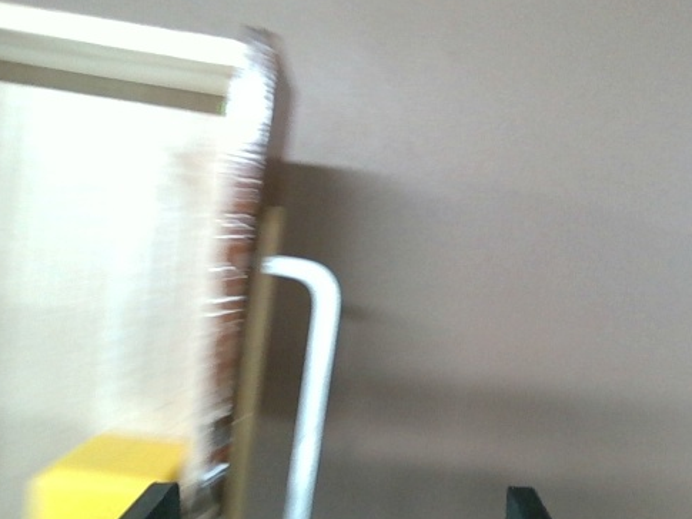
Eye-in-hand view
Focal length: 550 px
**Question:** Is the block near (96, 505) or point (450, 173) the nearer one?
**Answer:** the block near (96, 505)

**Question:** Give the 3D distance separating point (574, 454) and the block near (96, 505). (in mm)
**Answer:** 301 mm

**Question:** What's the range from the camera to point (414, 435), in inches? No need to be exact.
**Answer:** 15 in

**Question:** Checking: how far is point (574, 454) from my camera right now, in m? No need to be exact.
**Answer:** 0.37 m

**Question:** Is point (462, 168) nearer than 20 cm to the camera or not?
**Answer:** no

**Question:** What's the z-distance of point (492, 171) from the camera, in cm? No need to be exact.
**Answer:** 37 cm

